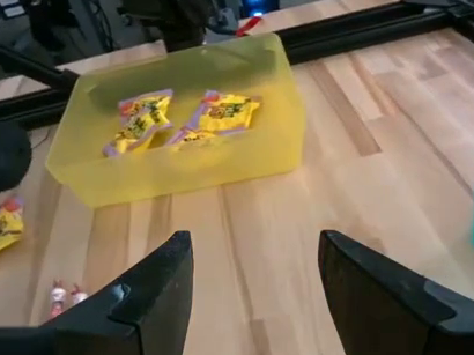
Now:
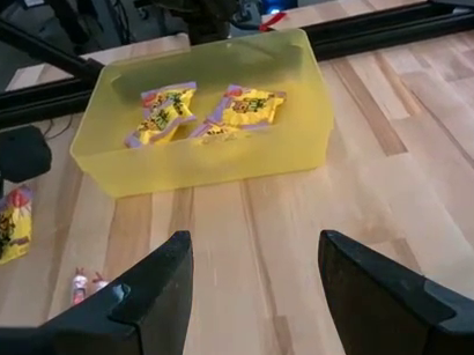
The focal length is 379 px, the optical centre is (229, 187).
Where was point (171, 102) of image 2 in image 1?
[148, 110]
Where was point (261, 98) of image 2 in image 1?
[238, 103]
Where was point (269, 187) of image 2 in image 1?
[246, 192]
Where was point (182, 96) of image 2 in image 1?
[158, 104]
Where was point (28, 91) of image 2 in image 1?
[6, 103]
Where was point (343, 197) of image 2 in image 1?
[319, 199]
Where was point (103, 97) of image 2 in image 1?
[79, 107]
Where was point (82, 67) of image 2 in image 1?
[58, 78]
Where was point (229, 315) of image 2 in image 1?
[207, 321]
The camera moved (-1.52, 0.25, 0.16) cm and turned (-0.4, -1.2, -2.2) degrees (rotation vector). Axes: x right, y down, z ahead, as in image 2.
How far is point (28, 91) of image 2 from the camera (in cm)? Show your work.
Same point in image 1: (6, 103)
Lens distortion: small
Without the rotation = (6, 103) rotated by (0.4, 1.2, 2.2) degrees = (20, 93)
Shift in x = 20 - 28 = -8 px, too small to triangulate
Depth by eye ~ 56.4 cm
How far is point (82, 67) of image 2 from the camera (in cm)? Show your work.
Same point in image 1: (58, 78)
Lens distortion: small
Without the rotation = (58, 78) rotated by (0.4, 1.2, 2.2) degrees = (71, 70)
Shift in x = 71 - 82 = -11 px
Pixels from centre = 71 - 229 = -158 px
Depth = (focal length * move right - pixels from centre * move ahead) / shift = (379 * (-1.52) - (-158) * 0.16) / (-11) = (-576.08 - (-25.28)) / (-11) = -550.8 / (-11) = 50.1 cm
